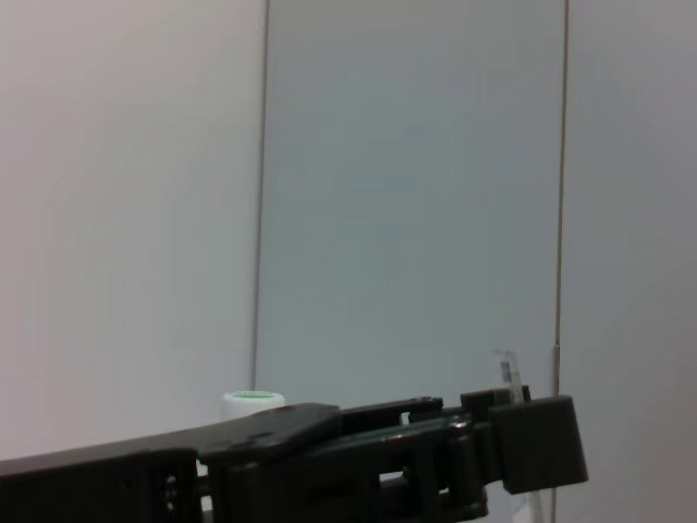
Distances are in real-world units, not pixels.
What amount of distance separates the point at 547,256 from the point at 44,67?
1.752 ft

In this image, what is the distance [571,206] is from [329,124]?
0.310 meters

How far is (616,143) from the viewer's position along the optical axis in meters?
0.467

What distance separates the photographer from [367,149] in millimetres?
664

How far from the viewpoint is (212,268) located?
2.526 feet

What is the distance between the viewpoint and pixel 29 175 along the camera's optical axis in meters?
0.670

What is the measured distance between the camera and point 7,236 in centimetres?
65.8

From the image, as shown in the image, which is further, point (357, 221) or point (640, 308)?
point (357, 221)

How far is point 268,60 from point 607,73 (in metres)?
0.454

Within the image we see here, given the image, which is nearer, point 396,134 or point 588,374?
point 588,374

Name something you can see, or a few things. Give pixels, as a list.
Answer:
- ruler [505, 371]

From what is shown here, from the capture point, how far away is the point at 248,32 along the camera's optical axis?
2.635ft

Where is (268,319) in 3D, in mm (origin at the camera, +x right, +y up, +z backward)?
(-103, -67, -776)

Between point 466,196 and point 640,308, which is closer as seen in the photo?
point 640,308

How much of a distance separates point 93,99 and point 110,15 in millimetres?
95

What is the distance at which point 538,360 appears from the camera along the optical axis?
50.0 centimetres

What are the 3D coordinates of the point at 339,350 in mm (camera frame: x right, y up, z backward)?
(-17, -89, -675)

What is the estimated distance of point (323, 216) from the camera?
0.710 m
